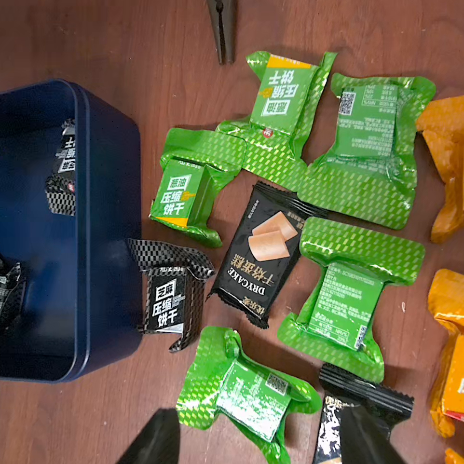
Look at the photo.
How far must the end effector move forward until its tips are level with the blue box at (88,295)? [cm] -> 10.5 cm
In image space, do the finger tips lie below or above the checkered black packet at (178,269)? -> Below
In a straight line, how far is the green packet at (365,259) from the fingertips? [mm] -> 121 mm
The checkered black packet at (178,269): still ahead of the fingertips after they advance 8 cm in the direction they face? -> Yes
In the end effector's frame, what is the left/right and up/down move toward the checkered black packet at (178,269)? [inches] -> Left: 2.4 in and down: 1.0 in
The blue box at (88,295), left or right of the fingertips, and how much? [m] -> Left: 0.111 m
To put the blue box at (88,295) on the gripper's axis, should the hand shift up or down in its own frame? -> Down
